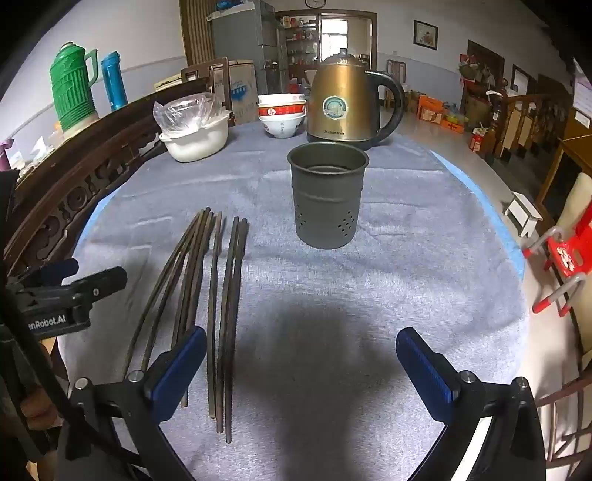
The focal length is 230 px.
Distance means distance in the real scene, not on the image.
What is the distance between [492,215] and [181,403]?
52.7 cm

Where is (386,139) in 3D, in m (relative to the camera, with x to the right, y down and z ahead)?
(0.227, -0.316, 0.501)

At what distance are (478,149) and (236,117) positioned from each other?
2996 mm

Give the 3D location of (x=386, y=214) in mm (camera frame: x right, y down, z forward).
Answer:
(122, -66, 301)

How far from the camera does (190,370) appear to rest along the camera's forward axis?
3.27 inches

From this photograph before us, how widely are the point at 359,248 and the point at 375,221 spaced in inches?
2.33

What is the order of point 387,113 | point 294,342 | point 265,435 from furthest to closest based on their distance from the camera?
point 387,113 > point 294,342 > point 265,435

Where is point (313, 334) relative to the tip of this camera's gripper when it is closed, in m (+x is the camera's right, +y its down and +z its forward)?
(0.012, 0.029, 0.069)

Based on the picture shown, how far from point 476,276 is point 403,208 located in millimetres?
146

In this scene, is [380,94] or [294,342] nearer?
[294,342]

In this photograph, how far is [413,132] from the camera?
92.74 inches

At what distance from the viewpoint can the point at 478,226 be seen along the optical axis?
0.270 meters

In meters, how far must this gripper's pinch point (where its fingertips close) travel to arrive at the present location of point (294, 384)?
0.078

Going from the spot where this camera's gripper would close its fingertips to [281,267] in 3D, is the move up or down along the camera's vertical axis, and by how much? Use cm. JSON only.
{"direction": "up", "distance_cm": 2.9}

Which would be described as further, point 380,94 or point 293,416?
point 380,94

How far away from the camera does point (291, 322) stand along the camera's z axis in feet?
0.678

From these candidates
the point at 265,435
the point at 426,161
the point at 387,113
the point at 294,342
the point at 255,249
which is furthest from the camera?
the point at 387,113

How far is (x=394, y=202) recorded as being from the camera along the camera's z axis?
319mm

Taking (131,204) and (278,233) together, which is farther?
(131,204)

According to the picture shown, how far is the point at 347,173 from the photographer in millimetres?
188

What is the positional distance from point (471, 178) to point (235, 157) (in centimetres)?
221.9

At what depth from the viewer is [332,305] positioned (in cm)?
21.5

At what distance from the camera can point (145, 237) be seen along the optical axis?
11.66 inches

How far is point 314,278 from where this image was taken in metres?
0.236

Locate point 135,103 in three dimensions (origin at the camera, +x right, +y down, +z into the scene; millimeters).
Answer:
(-470, -450, 402)

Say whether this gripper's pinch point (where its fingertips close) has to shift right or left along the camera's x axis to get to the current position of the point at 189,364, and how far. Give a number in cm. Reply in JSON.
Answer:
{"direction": "left", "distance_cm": 4.9}

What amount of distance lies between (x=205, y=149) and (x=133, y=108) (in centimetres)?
31.4
